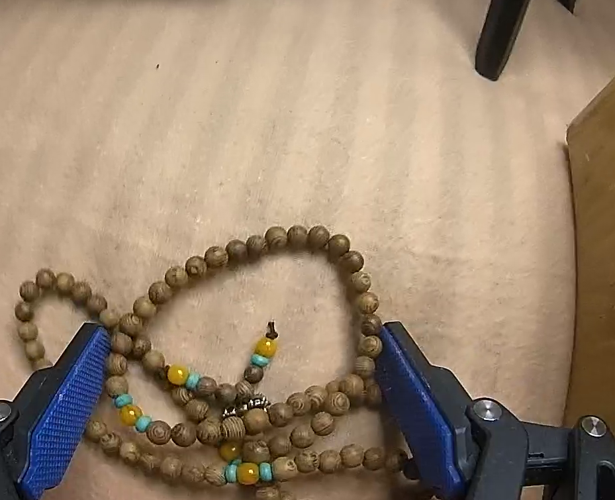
further back: the blanket at (52, 151) or the beads at (237, 402): blanket
point-to-point distance pixel (341, 284)–the blanket at (52, 151) (metres): 0.115
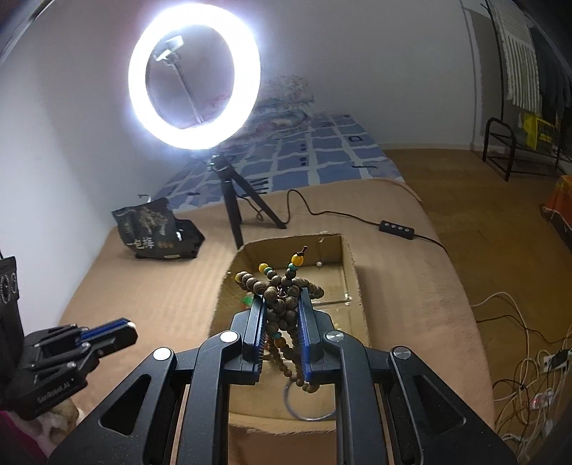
further back: pixel (408, 120) or pixel (292, 425): pixel (408, 120)
point-to-point distance pixel (408, 120)–pixel (292, 425) (metres): 1.795
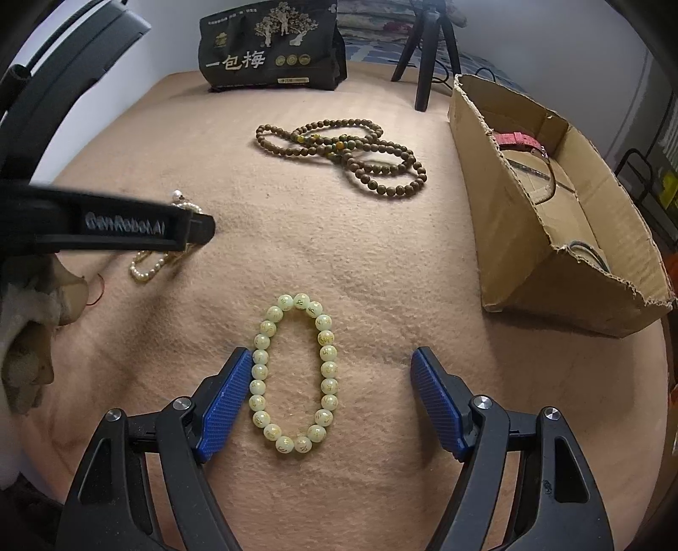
further back: the pink strap at (519, 140) or the open cardboard box at (529, 229): pink strap
point-to-point distance pixel (132, 200)–the open cardboard box at (529, 229) (metres): 0.147
